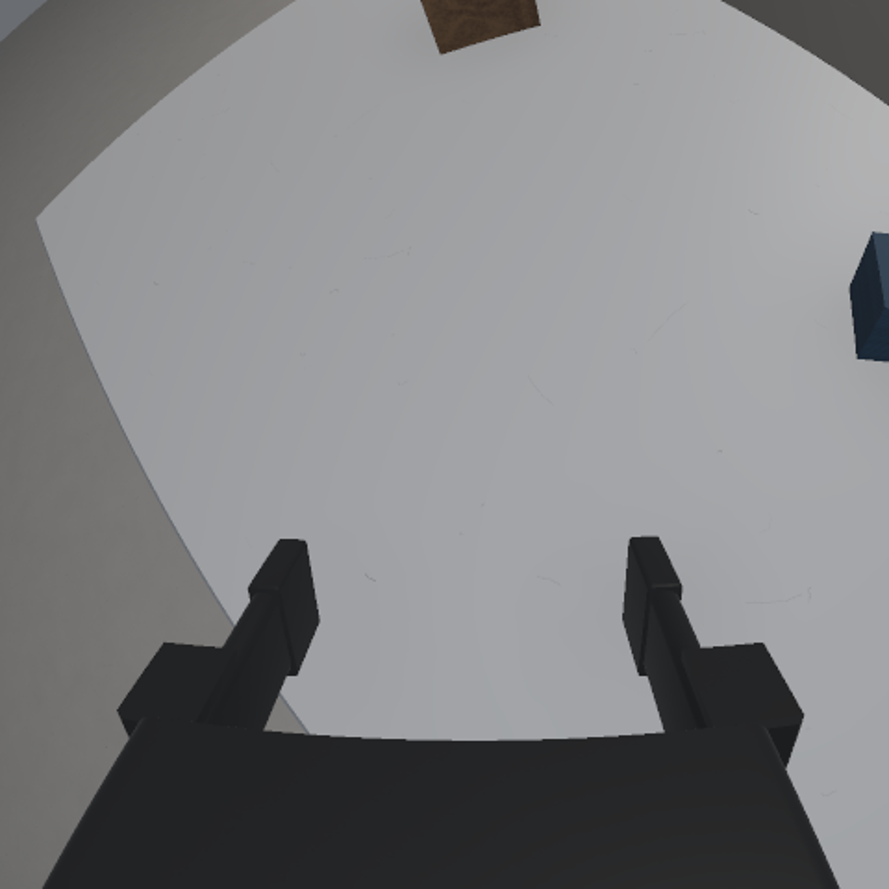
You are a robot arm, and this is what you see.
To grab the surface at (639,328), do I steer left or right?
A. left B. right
B

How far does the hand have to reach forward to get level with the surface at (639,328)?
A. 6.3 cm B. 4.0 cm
A

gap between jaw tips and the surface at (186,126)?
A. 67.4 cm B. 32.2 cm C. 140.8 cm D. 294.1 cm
B

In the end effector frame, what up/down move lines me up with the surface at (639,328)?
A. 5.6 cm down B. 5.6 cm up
B

